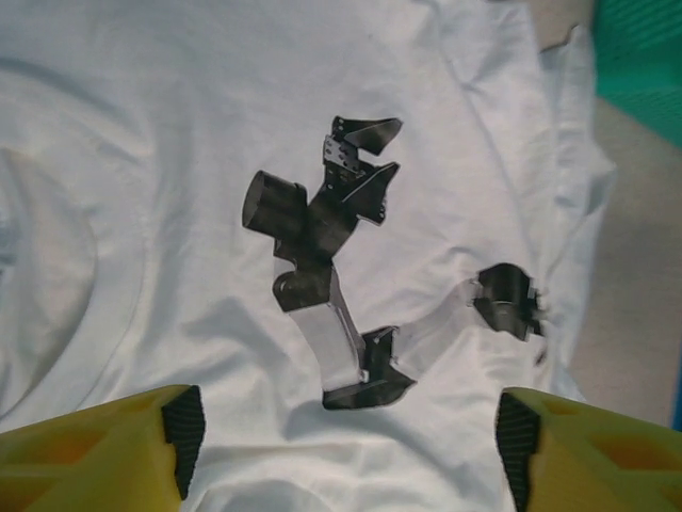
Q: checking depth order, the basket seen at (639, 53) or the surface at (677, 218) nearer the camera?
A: I'd say the basket seen at (639, 53).
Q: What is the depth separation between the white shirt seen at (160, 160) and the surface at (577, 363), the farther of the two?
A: Roughly 8.9 inches.
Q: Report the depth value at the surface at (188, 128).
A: Looks like 9.0 inches.
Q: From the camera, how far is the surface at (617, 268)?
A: It's 18.7 inches away.
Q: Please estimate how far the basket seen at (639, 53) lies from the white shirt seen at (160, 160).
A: They're about 16.1 inches apart.
